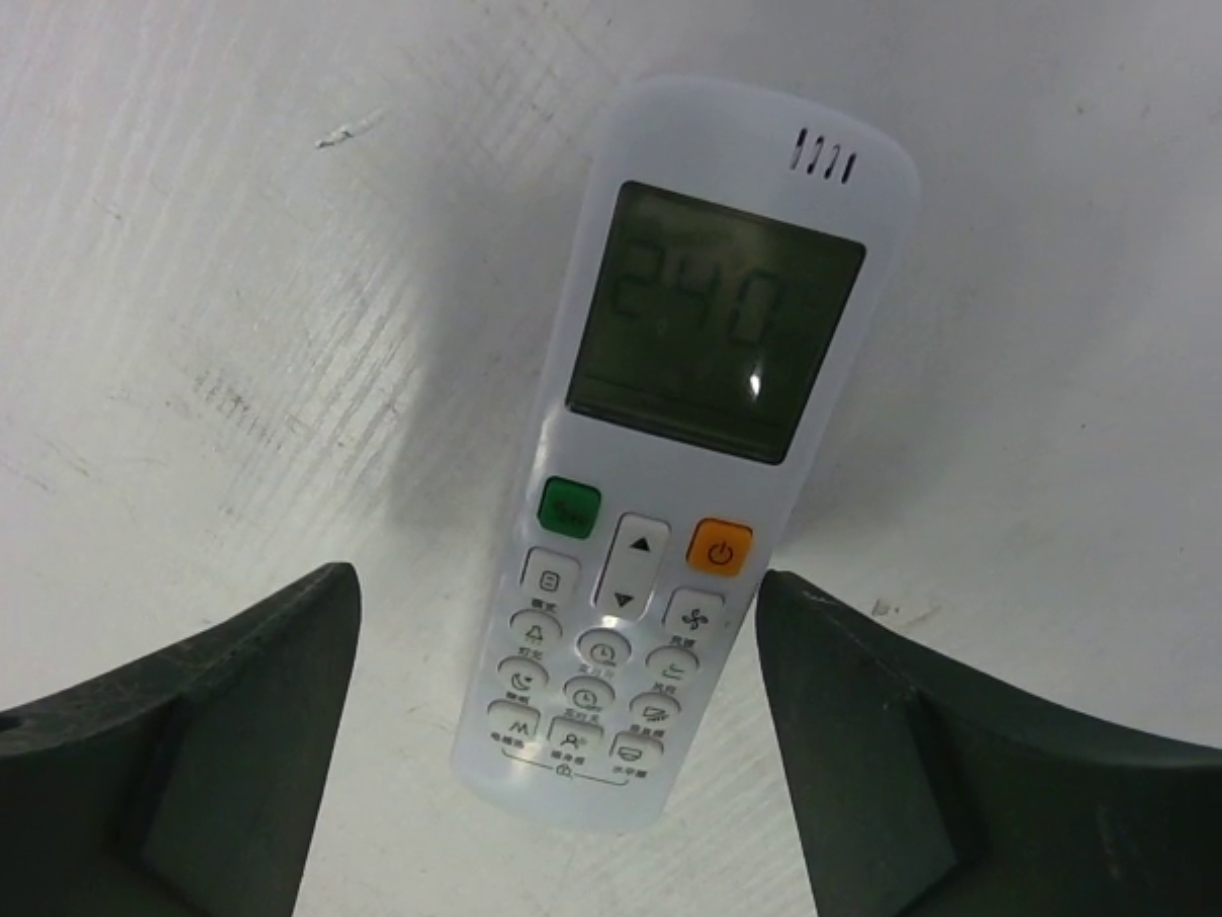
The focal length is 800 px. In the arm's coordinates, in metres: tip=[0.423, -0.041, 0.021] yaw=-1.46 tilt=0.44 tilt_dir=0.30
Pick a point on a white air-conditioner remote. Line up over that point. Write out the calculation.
White air-conditioner remote: pixel (747, 213)
Where the gripper would land: (554, 583)
Gap right in the picture ≈ 0.029 m
Gap up in the picture ≈ 0.067 m
Picture right, in the arm's axes = (cos(yaw), sin(yaw)) = (cos(-1.46), sin(-1.46)) = (0.111, -0.994)
Picture up, in the arm's axes = (-sin(yaw), cos(yaw)) = (0.994, 0.111)
Move = gap right * picture right + gap up * picture up = 0.029 * (0.111, -0.994) + 0.067 * (0.994, 0.111) = (0.070, -0.021) m
Goal = tip + move = (0.423, -0.041) + (0.070, -0.021) = (0.493, -0.062) m
Length of the move = sqrt(0.070^2 + (-0.021)^2) = 0.073 m
Already lined up (within 0.02 m)? 0.073 >= 0.02, so no
